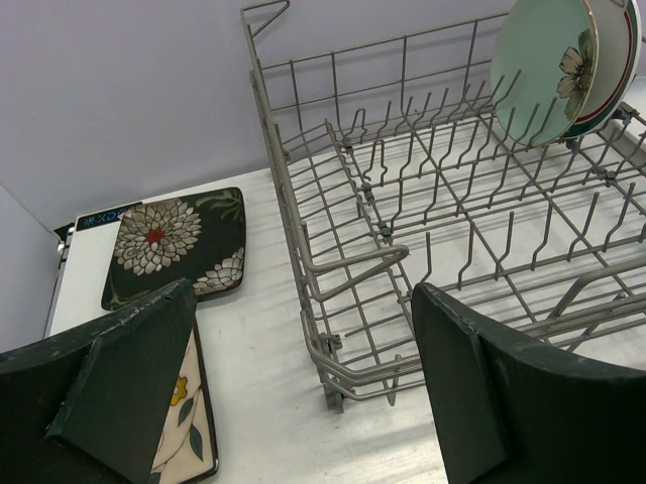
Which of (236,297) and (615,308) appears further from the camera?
(236,297)

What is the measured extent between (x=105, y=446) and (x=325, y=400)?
35.7 centimetres

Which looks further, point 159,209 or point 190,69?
point 159,209

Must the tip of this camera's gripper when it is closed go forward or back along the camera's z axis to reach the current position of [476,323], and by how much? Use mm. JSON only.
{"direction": "back", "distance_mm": 51}

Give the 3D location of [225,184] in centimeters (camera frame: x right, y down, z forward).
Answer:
(-14.9, -10.3, 65.7)

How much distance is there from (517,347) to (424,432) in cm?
35.2

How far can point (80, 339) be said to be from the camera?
0.09 metres

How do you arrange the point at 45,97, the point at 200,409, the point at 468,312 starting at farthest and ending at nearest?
1. the point at 45,97
2. the point at 200,409
3. the point at 468,312

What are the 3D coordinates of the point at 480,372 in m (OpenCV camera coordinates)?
(0.036, 0.028, 0.086)

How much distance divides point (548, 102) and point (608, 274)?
1.176 ft

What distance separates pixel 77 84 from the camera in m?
0.51

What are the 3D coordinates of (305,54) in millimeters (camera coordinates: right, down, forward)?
(-14, -270, 558)

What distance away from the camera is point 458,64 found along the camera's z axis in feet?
2.03

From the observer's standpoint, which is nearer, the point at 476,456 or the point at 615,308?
the point at 476,456

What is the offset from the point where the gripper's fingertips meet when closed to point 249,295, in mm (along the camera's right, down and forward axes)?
(-80, 48, 367)

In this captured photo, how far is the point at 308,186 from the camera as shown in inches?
24.20

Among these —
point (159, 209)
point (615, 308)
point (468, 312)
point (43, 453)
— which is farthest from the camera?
point (159, 209)

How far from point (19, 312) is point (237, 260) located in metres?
0.31

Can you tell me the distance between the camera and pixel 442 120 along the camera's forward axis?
676 mm

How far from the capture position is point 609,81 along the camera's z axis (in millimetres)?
476

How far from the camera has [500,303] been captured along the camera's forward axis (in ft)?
1.49

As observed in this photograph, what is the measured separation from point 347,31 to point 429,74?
155 mm

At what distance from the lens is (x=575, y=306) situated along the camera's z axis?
443 millimetres

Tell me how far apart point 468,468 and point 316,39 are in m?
0.57

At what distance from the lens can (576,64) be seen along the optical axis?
466 millimetres

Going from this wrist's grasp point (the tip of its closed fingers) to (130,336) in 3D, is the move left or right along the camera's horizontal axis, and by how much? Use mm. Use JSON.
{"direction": "left", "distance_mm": 42}

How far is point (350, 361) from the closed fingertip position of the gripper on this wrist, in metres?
0.30
